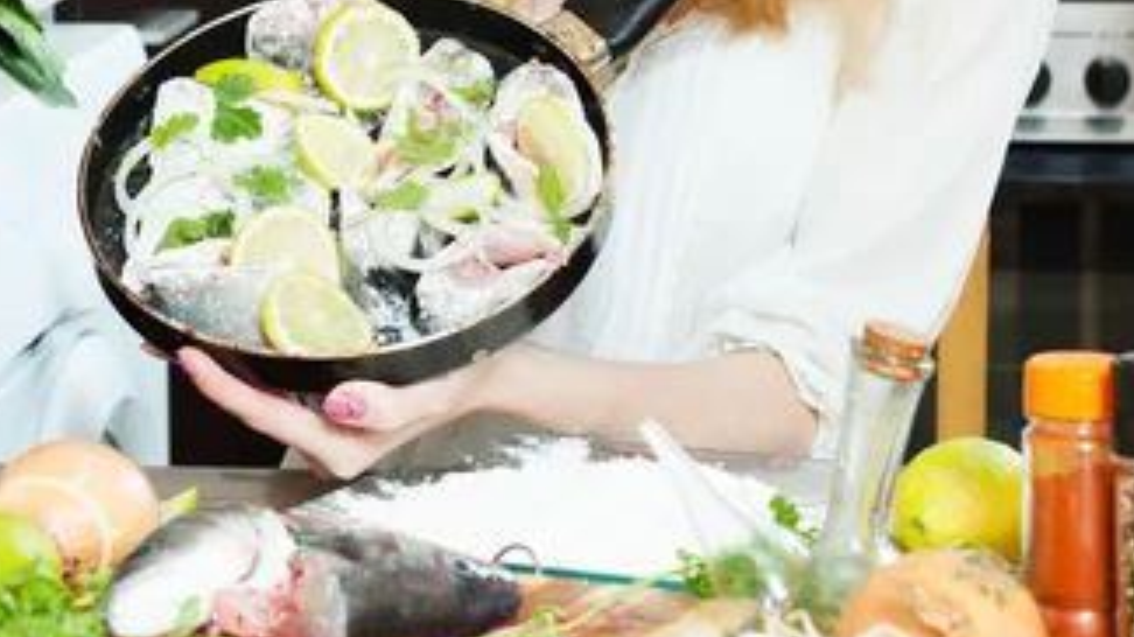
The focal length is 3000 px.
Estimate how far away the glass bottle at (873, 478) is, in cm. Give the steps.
Edges: (899, 325), (827, 634)
Physical size: about 11.0 cm
Apparent size = sqrt((899 - 827)^2 + (634 - 325)^2) = 317 px
Depth = focal length * physical size / apparent size = 3000 * 11.0 / 317 = 104.1 cm
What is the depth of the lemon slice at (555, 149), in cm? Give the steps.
Edges: (532, 97), (585, 210)
Physical size: about 5.5 cm
Apparent size = sqrt((585 - 532)^2 + (210 - 97)^2) = 125 px
Depth = focal length * physical size / apparent size = 3000 * 5.5 / 125 = 132.0 cm
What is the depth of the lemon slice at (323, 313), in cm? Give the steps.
Edges: (259, 326), (370, 327)
Physical size: about 4.6 cm
Apparent size = sqrt((370 - 259)^2 + (327 - 326)^2) = 111 px
Depth = focal length * physical size / apparent size = 3000 * 4.6 / 111 = 124.3 cm
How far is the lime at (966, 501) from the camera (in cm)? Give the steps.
Edges: (893, 501), (1024, 500)
Physical size: about 5.0 cm
Apparent size = sqrt((1024 - 893)^2 + (501 - 500)^2) = 131 px
Depth = focal length * physical size / apparent size = 3000 * 5.0 / 131 = 114.5 cm
